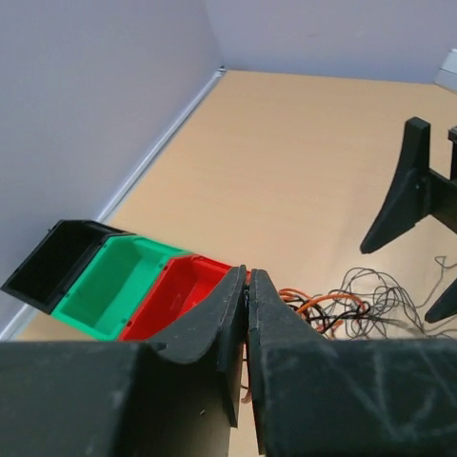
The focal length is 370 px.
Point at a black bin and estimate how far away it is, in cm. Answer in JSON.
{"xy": [41, 281], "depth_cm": 59.7}
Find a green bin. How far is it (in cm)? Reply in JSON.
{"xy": [106, 294], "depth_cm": 58.6}
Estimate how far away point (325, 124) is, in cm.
74.6
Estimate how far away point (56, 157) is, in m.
0.62
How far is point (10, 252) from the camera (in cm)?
59.2
